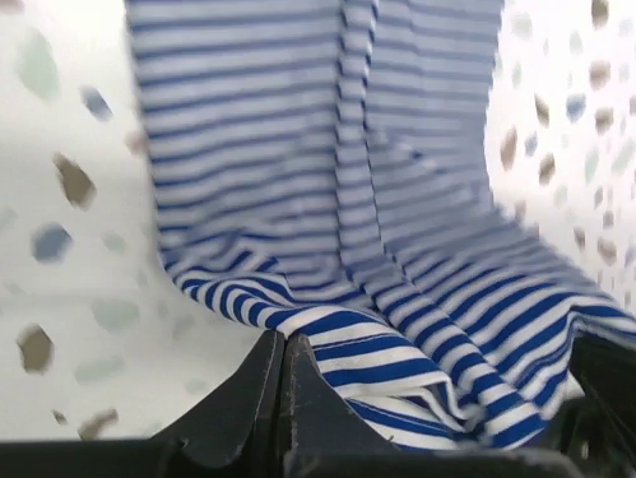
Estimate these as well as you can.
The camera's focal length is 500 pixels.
* **pixel (89,247) z distance from camera:** 20 cm
* **Euclidean pixel (89,247)–pixel (37,17):** 8 cm
* **camera range to pixel (617,354):** 19 cm
* **farther from viewpoint pixel (566,312) vs pixel (37,17):** Pixel (566,312)
* **pixel (413,342) depth estimate:** 20 cm
* **3D dist pixel (413,342) to pixel (566,312):** 6 cm
* **camera-to-pixel (362,180) distance:** 25 cm
* **estimated depth of pixel (115,430):** 22 cm
